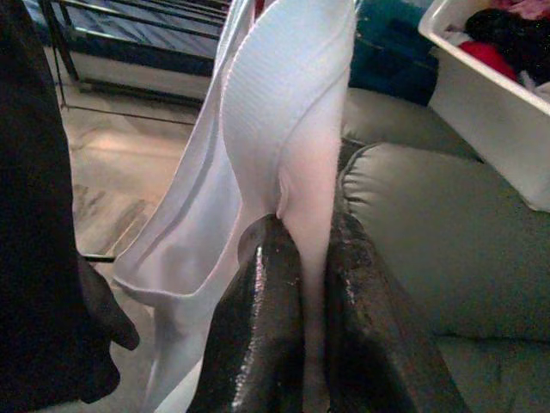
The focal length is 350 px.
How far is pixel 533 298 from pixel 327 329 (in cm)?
41.4

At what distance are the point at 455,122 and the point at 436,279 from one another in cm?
28.2

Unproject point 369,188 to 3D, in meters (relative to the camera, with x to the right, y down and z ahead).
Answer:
(0.102, -0.014, 0.370)

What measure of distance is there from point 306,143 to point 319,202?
0.012m

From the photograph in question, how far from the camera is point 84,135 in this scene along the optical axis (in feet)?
3.407

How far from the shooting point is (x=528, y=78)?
1.484 feet

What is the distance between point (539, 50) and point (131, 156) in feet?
3.188

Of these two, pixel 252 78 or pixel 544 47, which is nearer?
pixel 252 78

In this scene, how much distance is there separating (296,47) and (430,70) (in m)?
0.588

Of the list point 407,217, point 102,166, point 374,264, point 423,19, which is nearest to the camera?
point 374,264

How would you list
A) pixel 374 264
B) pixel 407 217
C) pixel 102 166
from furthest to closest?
1. pixel 102 166
2. pixel 407 217
3. pixel 374 264

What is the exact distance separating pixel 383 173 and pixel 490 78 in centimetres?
18.9

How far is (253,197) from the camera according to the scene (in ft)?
0.276

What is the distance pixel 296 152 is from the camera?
0.227 feet

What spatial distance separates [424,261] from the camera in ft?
1.105

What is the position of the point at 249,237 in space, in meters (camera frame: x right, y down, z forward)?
(-0.005, 0.007, 0.072)

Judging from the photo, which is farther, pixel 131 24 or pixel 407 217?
pixel 131 24

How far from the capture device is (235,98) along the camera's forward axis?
2.84 inches

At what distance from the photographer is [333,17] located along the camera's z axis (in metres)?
0.063

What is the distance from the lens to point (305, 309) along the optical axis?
0.070 m

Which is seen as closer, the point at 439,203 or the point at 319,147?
the point at 319,147

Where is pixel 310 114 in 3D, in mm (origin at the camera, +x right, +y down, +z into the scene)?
(7, -17, 67)

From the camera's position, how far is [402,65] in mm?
563
